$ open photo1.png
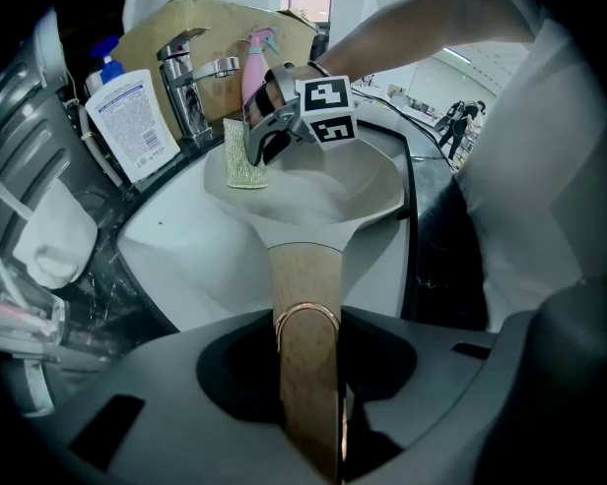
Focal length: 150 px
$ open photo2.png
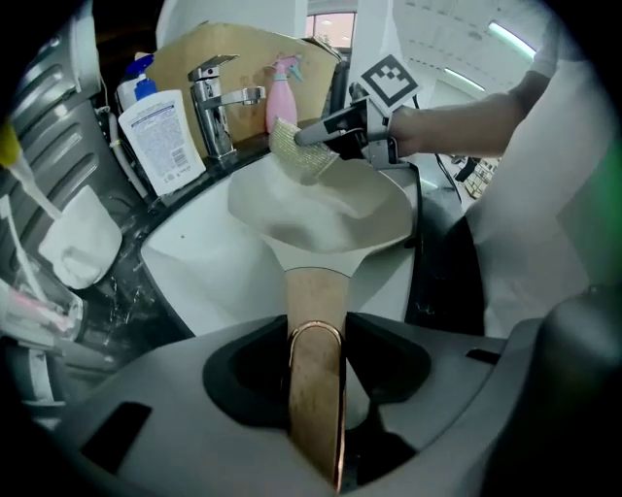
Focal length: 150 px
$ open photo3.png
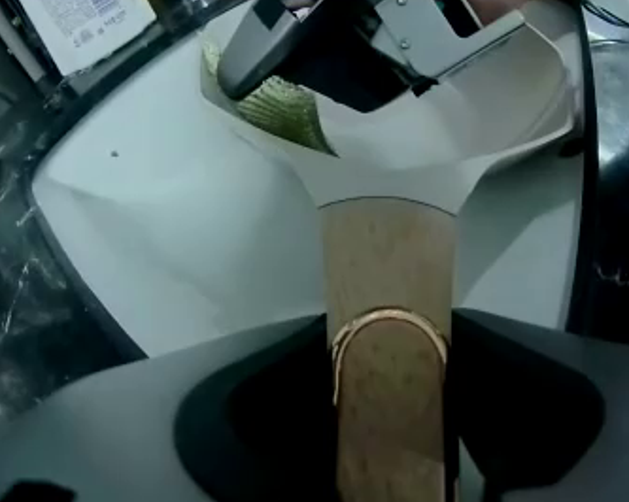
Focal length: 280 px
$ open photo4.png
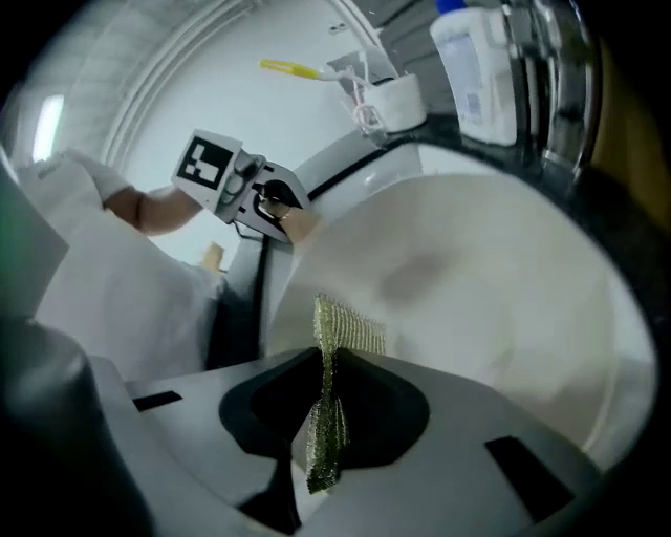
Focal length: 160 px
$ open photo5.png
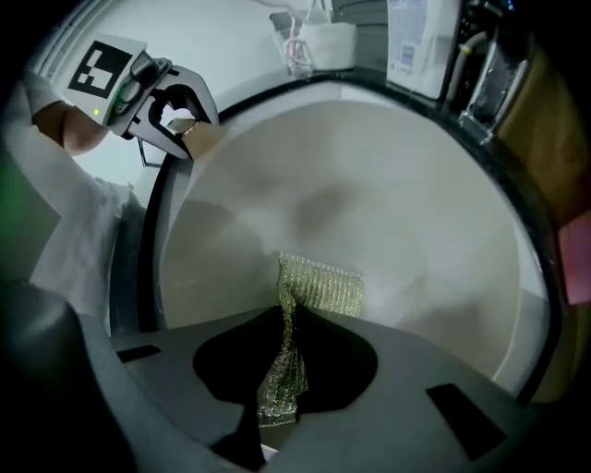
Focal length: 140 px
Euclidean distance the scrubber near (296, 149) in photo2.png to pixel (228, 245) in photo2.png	0.19 metres
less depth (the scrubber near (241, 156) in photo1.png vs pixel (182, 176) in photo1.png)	pixel (182, 176) in photo1.png
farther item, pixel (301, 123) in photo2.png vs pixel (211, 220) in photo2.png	pixel (301, 123) in photo2.png
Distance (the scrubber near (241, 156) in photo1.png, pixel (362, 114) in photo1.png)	0.35 metres
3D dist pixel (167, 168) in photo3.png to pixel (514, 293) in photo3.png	0.24 metres
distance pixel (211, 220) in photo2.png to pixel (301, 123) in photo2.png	0.46 metres
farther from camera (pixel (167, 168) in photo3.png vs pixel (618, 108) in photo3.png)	pixel (167, 168) in photo3.png
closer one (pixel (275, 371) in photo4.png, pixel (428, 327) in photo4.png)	pixel (275, 371) in photo4.png
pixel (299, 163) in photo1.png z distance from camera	0.30 metres
